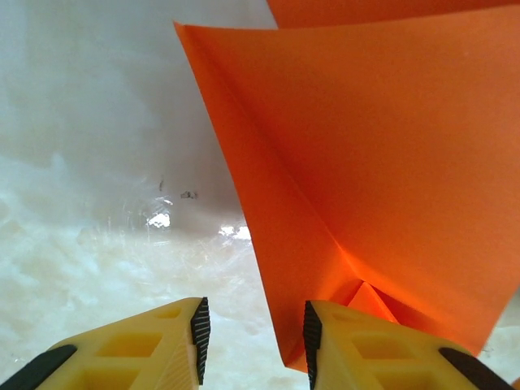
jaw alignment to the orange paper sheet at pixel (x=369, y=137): 36 mm to the right, then 44 mm up
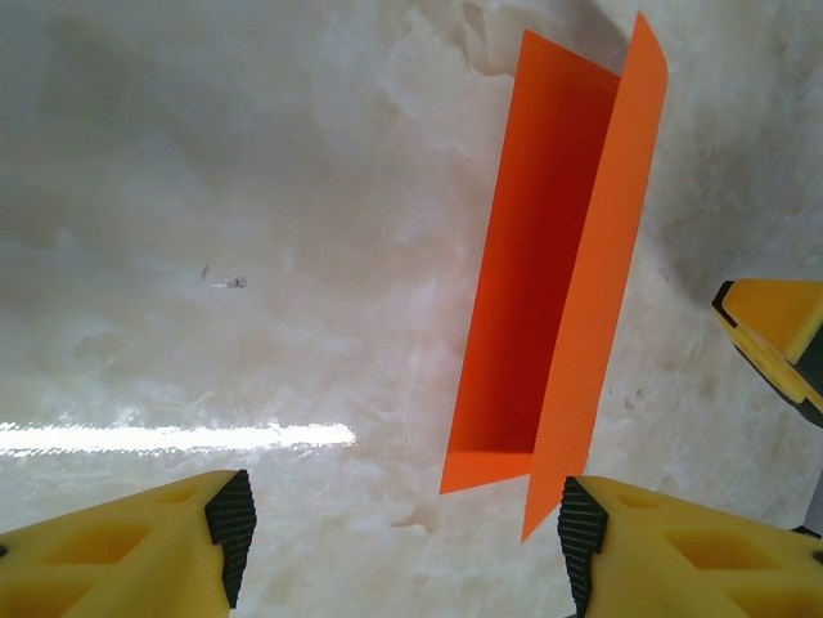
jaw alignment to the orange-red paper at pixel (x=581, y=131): 75 mm to the right, then 47 mm up
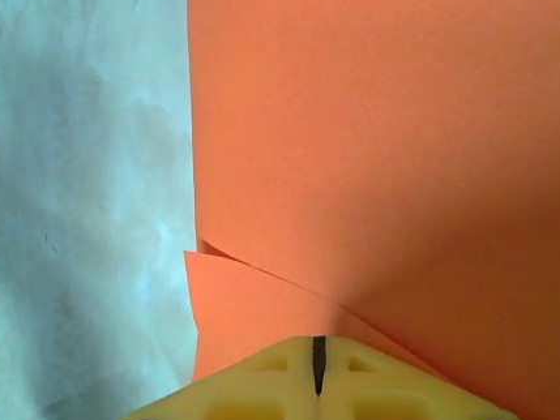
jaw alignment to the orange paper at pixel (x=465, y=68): 20 mm to the right, then 54 mm up
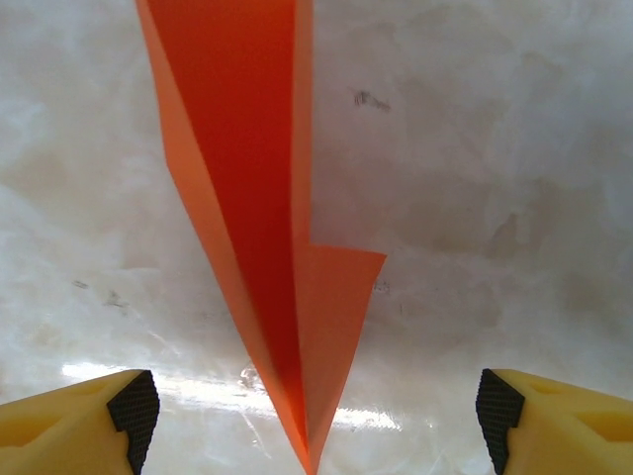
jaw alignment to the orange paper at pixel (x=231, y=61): 32 mm to the left, then 70 mm up
